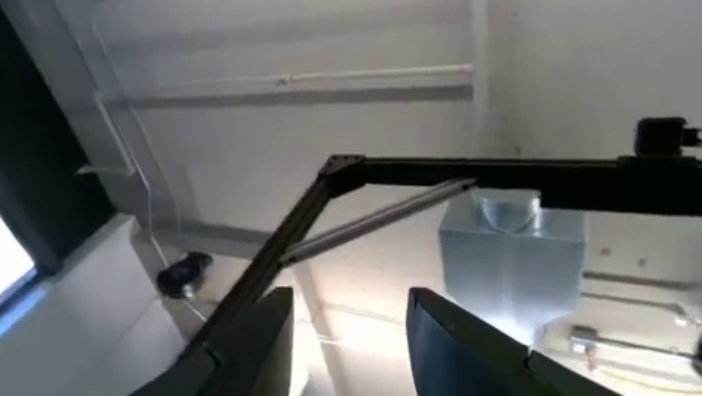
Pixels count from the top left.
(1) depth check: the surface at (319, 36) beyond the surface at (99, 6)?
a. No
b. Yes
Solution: a
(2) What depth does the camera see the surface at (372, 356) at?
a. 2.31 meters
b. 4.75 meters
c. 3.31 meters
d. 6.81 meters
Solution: c
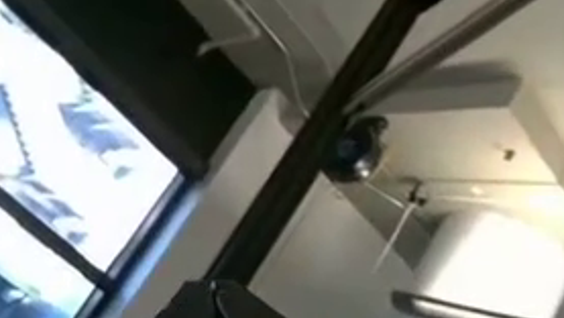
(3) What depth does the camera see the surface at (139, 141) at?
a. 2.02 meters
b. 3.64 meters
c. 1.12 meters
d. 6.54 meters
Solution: b
